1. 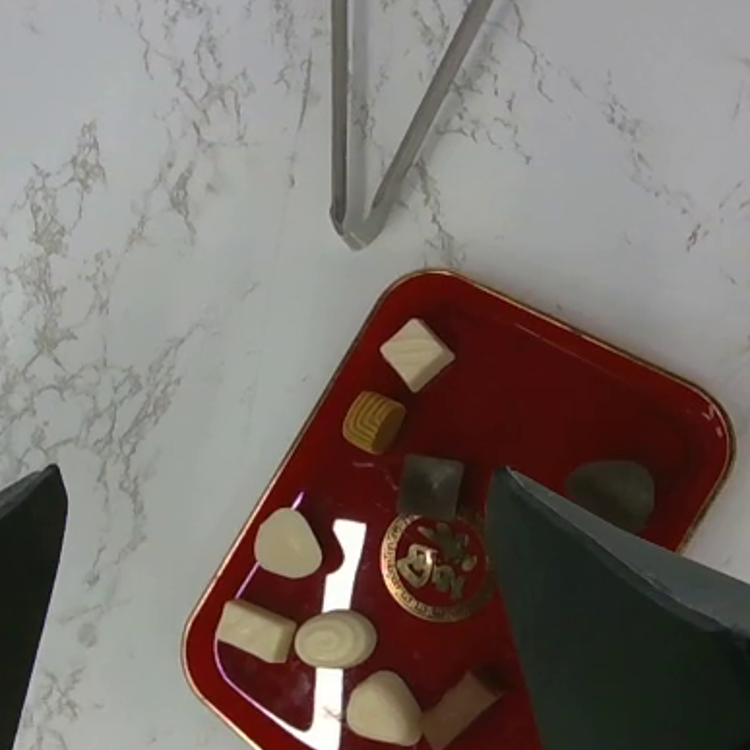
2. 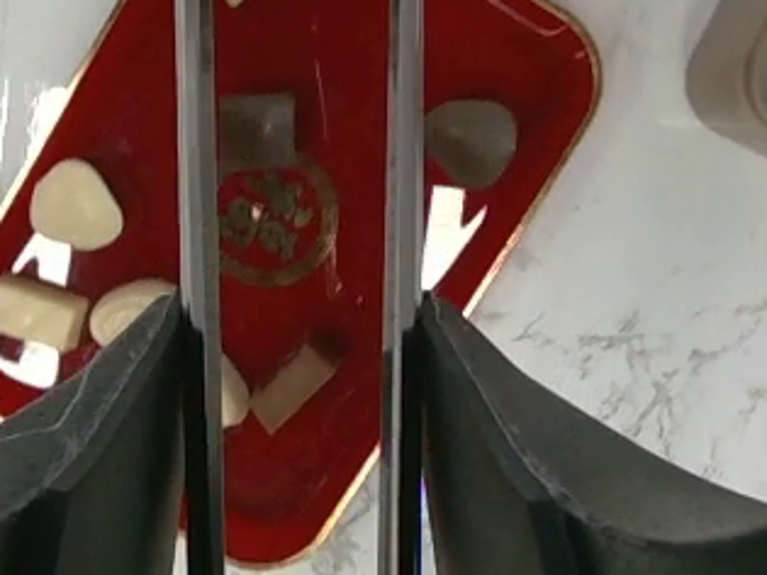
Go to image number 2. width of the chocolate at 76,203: 3.1 cm
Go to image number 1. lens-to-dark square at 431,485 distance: 33.9 cm
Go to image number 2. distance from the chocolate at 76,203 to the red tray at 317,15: 11.3 cm
